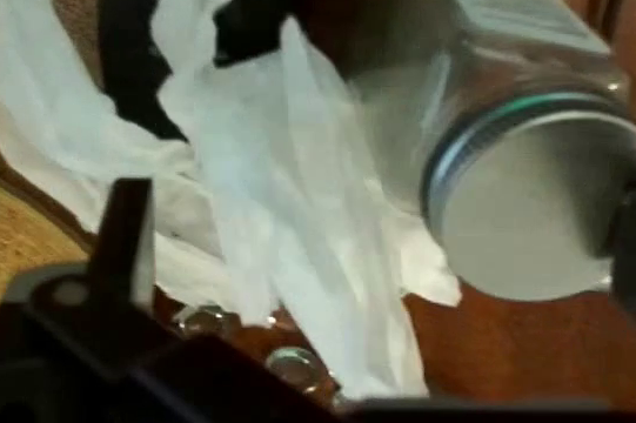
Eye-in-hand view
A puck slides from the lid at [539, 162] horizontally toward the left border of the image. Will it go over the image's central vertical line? yes
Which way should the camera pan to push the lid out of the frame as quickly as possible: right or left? left
